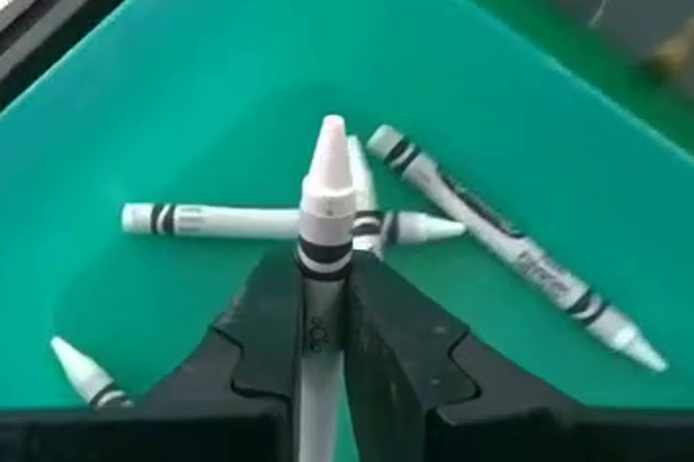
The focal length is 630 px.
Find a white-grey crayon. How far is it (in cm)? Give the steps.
Pixel: (503, 240)
Opposite edges: (375, 135), (664, 370)
Apparent span = sqrt((664 - 375)^2 + (370 - 135)^2) = 372 px
Physical span: about 9.3 cm
Depth = focal length * physical span / apparent span = 630 * 9.3 / 372 = 15.8 cm
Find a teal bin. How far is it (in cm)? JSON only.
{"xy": [291, 26], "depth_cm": 17.1}
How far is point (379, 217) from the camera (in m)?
0.169
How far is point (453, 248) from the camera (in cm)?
17.2
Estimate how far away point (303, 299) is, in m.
0.087
